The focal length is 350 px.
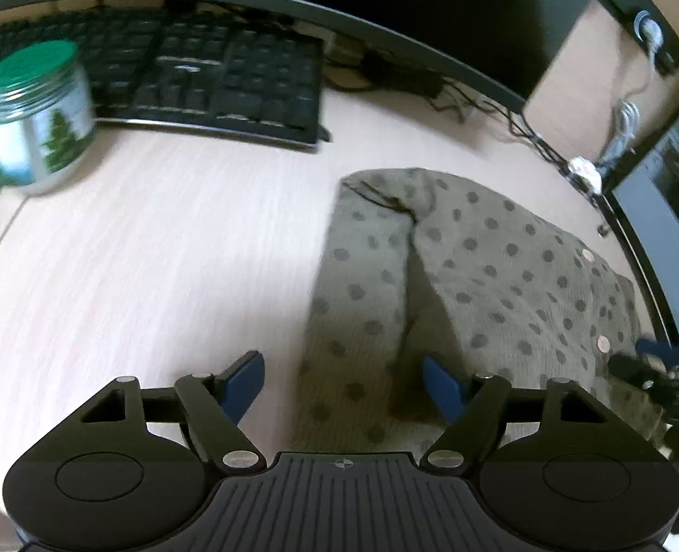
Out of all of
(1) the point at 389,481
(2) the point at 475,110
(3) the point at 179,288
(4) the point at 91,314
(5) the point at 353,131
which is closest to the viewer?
(1) the point at 389,481

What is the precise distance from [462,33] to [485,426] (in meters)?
0.285

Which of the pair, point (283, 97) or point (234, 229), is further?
point (283, 97)

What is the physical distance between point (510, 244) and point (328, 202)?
0.131 metres

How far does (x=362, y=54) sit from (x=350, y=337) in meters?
0.344

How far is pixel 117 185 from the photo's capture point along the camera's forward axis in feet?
0.555

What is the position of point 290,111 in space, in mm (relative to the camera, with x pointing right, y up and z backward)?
(-36, 119, -231)

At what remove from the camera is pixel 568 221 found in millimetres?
393

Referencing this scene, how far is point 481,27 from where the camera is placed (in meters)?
0.213

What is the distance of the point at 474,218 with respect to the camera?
0.229 metres

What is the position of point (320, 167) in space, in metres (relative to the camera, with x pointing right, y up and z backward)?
(-0.014, 0.079, -0.246)

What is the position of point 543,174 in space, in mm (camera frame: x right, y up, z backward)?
(308, 153, -445)

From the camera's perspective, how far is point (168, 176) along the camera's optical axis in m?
0.188

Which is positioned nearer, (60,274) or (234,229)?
(60,274)

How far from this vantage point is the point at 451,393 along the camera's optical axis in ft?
0.355

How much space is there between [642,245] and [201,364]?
0.626 m

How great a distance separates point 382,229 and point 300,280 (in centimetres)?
7.4

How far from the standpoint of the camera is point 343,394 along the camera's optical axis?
0.521 ft

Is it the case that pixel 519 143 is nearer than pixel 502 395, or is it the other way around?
pixel 502 395

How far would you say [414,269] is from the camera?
21.5 cm

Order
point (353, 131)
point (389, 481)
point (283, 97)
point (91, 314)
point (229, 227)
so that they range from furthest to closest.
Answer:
point (353, 131), point (283, 97), point (229, 227), point (91, 314), point (389, 481)

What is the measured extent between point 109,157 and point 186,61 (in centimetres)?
9.4

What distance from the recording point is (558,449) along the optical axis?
0.180 ft
